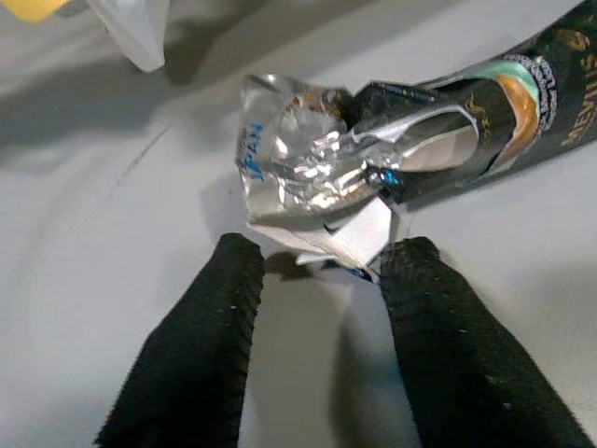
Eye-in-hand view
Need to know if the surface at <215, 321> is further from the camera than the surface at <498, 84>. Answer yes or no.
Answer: no
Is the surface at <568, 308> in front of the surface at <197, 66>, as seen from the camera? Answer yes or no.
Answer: yes
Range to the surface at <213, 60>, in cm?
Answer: 19.7
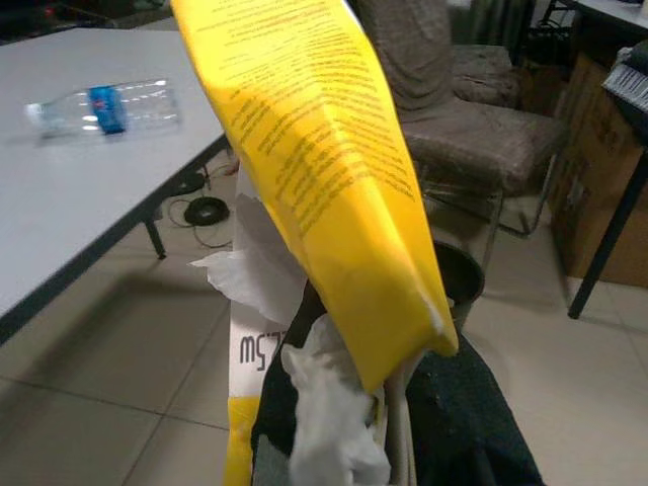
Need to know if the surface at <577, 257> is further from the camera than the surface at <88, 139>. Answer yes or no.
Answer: yes
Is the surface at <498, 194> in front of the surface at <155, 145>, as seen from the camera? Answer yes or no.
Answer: no
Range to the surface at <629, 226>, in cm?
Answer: 107.4
